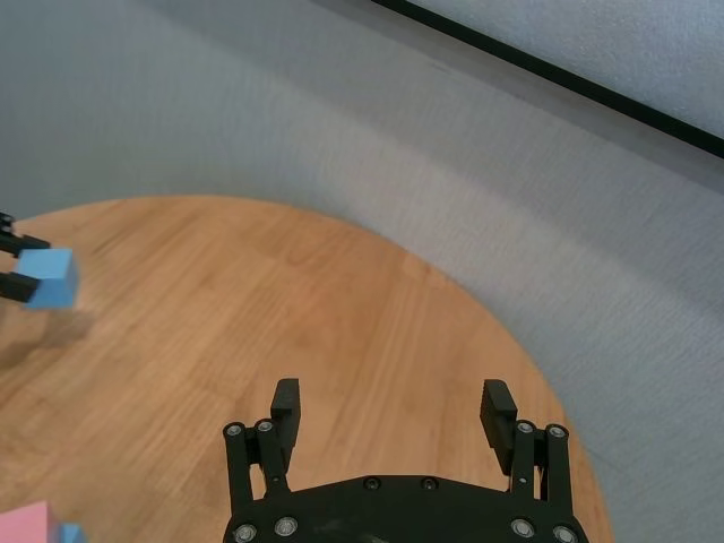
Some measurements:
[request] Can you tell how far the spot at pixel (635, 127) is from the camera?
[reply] It's roughly 36.4 centimeters from the lens.
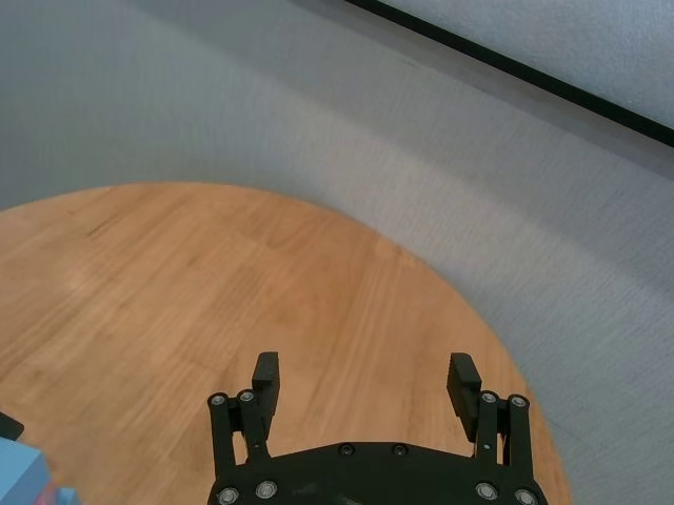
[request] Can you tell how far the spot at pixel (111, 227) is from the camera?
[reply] It's roughly 42.6 centimeters from the lens.
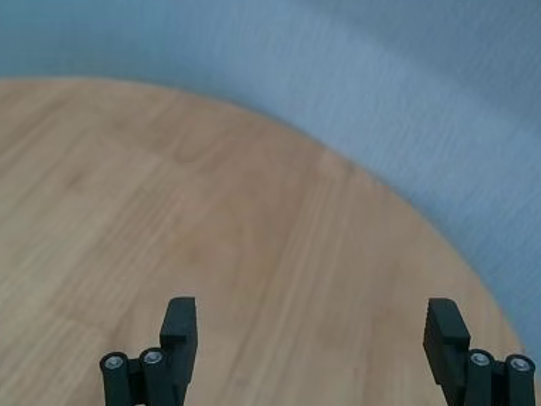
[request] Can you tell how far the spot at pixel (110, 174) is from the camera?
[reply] It's roughly 44.3 centimeters from the lens.
